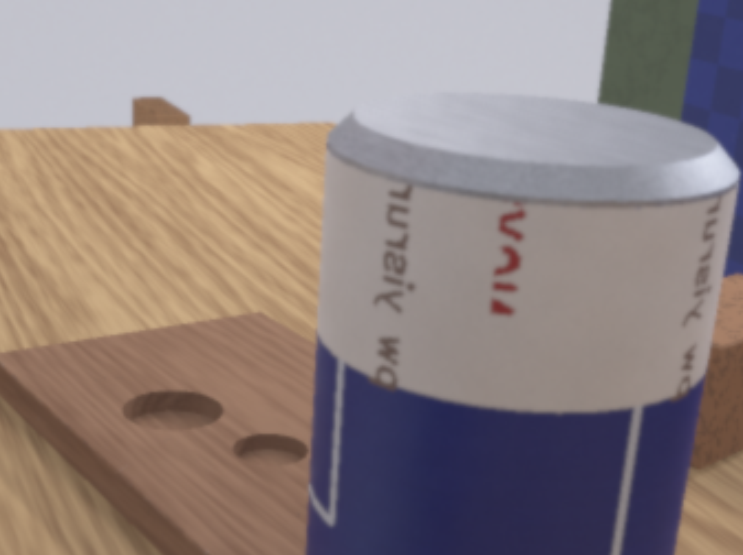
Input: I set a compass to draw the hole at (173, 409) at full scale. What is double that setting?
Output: ~0.029 metres.
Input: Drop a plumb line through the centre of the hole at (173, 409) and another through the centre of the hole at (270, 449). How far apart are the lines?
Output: ~0.037 metres.
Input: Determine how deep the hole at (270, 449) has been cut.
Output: ~0.005 metres.
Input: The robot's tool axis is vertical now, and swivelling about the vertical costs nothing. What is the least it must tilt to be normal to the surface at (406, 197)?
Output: ~90 degrees.
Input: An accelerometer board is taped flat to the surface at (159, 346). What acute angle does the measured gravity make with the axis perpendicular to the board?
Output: ~0 degrees.
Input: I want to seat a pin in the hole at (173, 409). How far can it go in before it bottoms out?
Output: ~0.007 metres.
